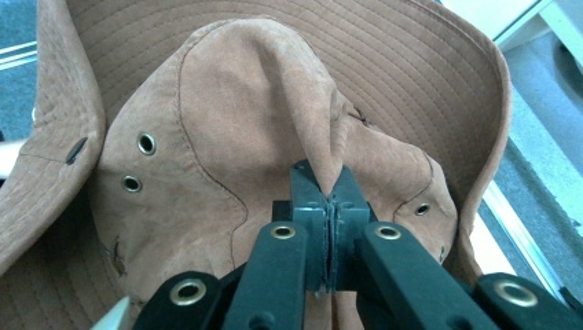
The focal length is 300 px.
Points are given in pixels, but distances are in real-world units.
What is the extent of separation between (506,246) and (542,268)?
15.8cm

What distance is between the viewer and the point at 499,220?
1.24 m

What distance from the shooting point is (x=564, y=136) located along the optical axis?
1430 mm

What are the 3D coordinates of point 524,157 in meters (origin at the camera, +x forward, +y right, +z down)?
(1.358, 1.069, -0.033)

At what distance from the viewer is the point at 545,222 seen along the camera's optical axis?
1.28 metres

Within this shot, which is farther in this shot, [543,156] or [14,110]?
[543,156]

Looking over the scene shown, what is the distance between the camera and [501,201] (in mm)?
1267

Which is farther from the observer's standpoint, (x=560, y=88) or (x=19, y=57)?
(x=560, y=88)

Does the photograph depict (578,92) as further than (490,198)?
Yes

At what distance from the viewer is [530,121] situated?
1.42m

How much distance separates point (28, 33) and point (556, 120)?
7.457 ft

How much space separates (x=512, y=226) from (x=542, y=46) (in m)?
1.05

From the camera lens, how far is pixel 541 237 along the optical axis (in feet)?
4.12

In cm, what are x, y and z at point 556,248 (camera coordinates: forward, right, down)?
(125.2, 111.8, 35.2)

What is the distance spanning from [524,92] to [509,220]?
2.222ft

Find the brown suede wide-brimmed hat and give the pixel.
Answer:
(261, 129)

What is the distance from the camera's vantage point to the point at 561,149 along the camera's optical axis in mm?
1406

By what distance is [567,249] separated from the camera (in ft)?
4.12
